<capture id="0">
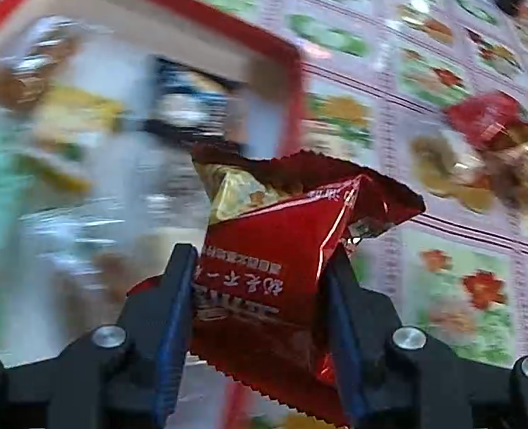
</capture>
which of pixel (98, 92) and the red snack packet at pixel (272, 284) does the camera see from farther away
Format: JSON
{"result": "pixel (98, 92)"}
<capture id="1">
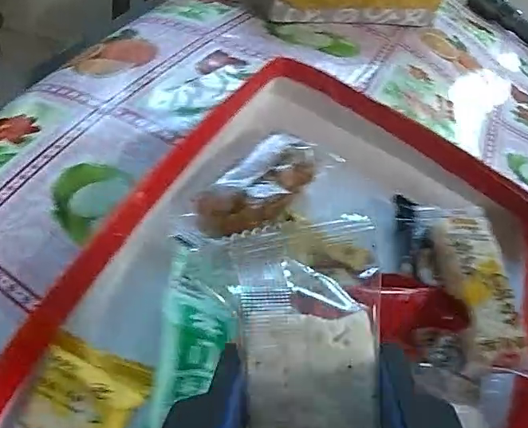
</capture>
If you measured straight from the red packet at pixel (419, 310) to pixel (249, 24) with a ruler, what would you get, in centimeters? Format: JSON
{"result_cm": 30.0}
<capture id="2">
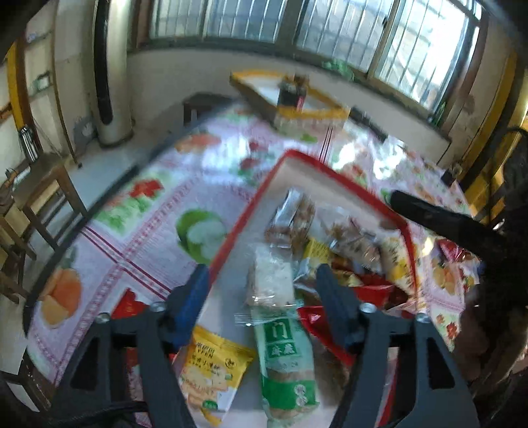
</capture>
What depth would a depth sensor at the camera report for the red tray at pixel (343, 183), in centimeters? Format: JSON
{"result_cm": 23.9}
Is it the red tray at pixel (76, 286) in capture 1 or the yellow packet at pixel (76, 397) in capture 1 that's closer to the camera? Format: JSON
{"result": "yellow packet"}
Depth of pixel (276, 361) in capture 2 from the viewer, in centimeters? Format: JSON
{"result_cm": 10.7}
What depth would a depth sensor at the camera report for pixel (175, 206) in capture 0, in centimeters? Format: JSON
{"result_cm": 20.8}
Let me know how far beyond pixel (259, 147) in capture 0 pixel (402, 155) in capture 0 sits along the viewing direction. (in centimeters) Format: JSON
{"result_cm": 6.4}
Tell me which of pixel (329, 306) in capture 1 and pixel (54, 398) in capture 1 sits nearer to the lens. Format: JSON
{"result": "pixel (329, 306) in capture 1"}
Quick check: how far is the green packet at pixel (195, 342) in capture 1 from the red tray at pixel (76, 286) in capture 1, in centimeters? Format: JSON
{"result_cm": 5.4}
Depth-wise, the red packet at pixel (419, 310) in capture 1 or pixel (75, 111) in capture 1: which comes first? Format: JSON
{"result": "red packet at pixel (419, 310) in capture 1"}
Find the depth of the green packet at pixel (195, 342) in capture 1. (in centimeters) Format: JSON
{"result_cm": 18.0}
